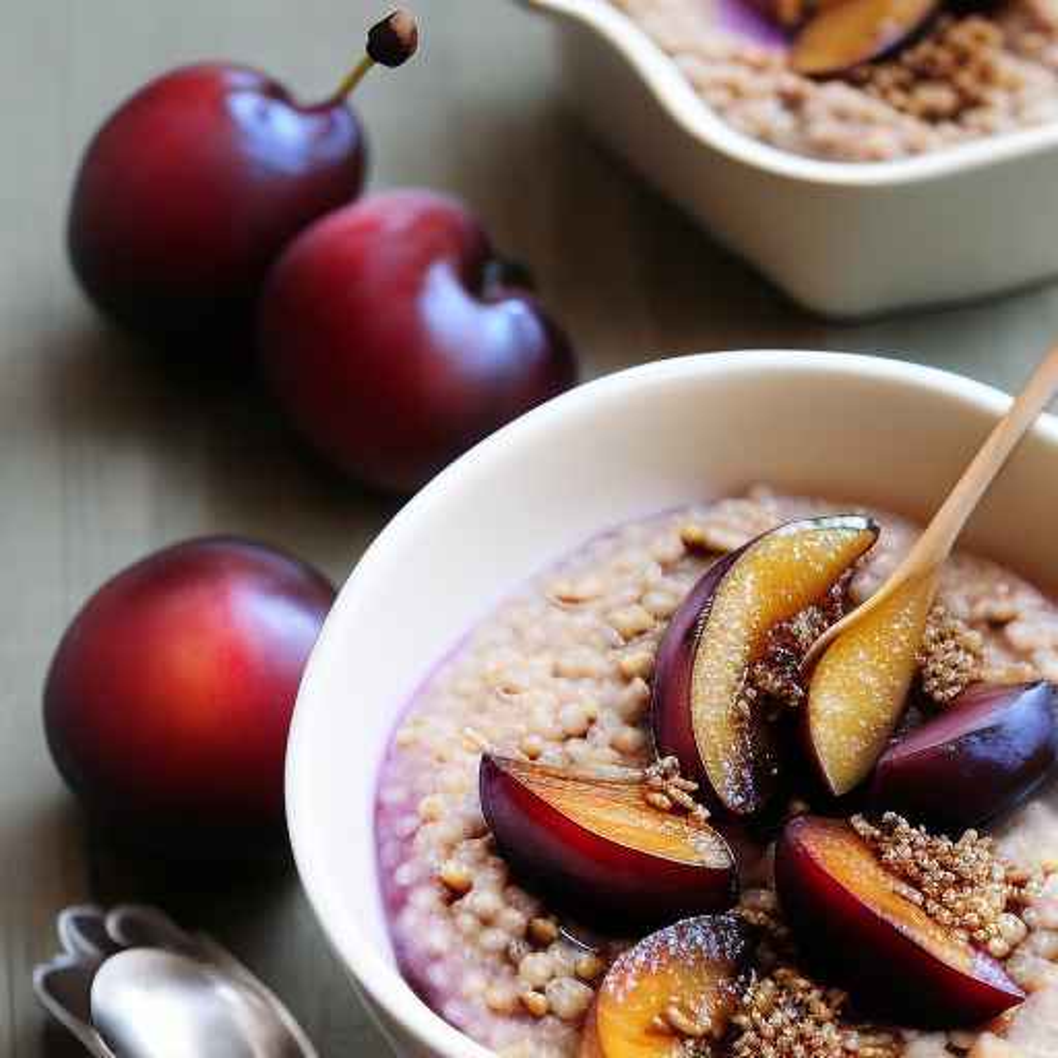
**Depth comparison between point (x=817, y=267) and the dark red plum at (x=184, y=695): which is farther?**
Point (x=817, y=267)

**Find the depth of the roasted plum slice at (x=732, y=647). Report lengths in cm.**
44.8 cm

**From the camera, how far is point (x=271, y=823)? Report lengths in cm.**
52.0 cm

